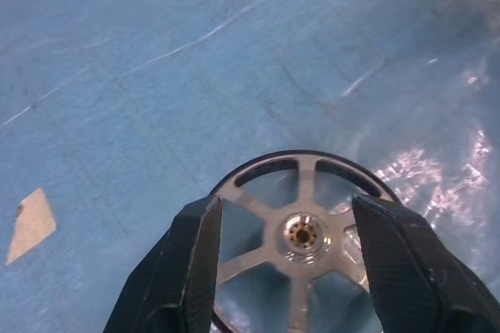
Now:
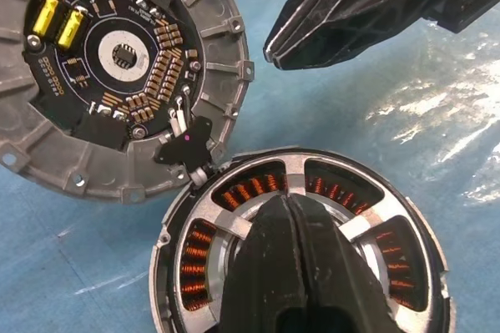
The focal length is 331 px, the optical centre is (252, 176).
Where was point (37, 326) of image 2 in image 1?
[434, 79]
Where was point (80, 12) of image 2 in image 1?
out of view
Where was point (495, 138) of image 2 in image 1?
out of view
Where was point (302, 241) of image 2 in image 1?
on the gripper
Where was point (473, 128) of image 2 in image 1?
out of view
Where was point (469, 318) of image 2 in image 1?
out of view
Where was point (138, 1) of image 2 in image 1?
out of view
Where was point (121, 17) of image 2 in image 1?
out of view
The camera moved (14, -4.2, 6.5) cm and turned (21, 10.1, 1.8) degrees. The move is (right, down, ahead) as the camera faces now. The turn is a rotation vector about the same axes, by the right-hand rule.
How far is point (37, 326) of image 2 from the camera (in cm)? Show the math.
Same point in image 1: (434, 79)
Lens distortion: small
Corrected for the turn = (434, 79) rotated by (-21, -10.1, -1.8) degrees = (358, 202)
Parallax in x = 358 − 37 = 321 px
Pixels from centre = 358 − 252 = 106 px
Depth = (focal length × move right − pixels from centre × move ahead) ÷ parallax = (331 × 14 − 106 × 6.5) ÷ 321 = (4634 − 689) ÷ 321 = 3945 ÷ 321 = 12.3 cm
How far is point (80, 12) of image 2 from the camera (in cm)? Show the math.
Same point in image 1: out of view, so can't triangulate
Estimated depth ≈ 9.3 cm
